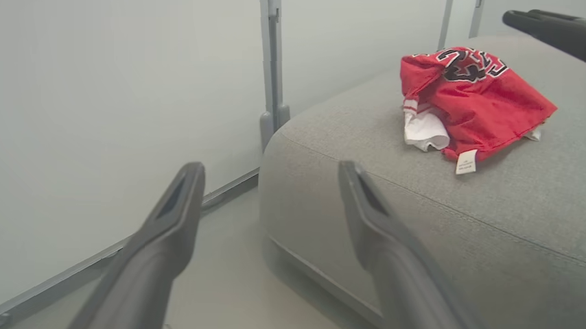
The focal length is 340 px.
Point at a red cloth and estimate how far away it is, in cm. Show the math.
Pixel: (491, 107)
Edge pixels: (436, 52), (510, 143)
Size in pixels = √((510 − 436)² + (143 − 52)²) = 117 px
Physical size ≈ 15.6 cm
Distance from the camera = focal length × physical size ÷ size in pixels = 340 × 15.6 ÷ 117 = 45.3 cm
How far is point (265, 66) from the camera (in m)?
0.879
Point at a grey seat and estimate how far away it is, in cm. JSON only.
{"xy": [540, 227], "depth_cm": 35.6}
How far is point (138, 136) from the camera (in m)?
0.688
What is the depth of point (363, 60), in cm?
117.2
